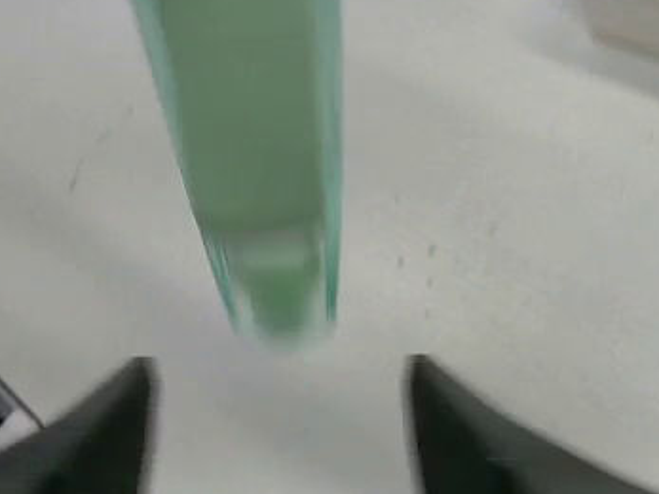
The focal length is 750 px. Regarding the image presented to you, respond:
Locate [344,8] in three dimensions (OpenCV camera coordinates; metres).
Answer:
(0.008, -0.135, 0.429)

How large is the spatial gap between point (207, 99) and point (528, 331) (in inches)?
9.94

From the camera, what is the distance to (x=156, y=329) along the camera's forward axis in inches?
15.26

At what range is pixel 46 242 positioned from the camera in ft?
1.445

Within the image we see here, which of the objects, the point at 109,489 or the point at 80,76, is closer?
the point at 109,489

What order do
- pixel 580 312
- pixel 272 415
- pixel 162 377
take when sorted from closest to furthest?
pixel 580 312 → pixel 272 415 → pixel 162 377

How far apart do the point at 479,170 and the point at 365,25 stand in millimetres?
116

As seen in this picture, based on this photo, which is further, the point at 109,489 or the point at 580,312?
the point at 580,312

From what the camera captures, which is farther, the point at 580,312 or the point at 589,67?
the point at 589,67

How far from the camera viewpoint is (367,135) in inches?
15.34

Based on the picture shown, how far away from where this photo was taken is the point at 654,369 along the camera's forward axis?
0.299 metres

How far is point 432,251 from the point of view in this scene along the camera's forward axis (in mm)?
352

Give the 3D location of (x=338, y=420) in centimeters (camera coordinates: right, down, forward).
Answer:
(0.4, 7.8, 33.4)

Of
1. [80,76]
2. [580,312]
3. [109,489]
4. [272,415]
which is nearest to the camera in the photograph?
[109,489]

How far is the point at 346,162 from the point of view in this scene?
15.28 inches

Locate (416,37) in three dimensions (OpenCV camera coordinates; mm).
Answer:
(46, -111, 404)

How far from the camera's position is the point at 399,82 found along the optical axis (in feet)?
1.300

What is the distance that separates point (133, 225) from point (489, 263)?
0.201 metres

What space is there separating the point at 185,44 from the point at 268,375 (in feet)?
0.907

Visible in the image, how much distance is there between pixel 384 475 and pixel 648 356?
11.8 cm

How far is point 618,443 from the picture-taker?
29.2 cm

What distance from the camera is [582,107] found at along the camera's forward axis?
0.354m

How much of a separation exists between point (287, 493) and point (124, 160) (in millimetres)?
224
